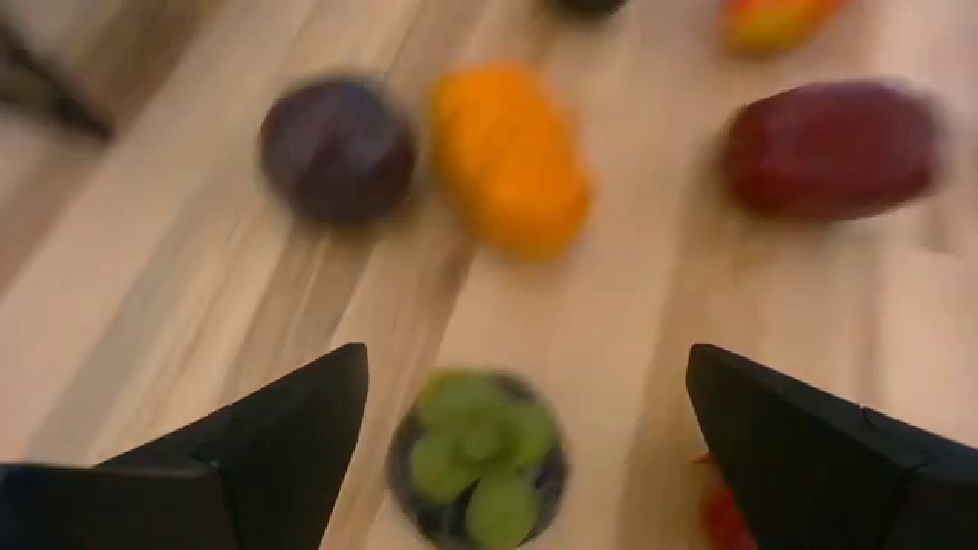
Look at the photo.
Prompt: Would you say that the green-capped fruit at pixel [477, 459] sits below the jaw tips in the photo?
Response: Yes.

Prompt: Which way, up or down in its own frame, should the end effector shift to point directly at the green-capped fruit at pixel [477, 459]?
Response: Down.

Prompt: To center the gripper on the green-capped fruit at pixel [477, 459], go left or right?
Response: Left.

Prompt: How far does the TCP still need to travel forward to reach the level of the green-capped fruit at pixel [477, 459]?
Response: 1.6 cm.

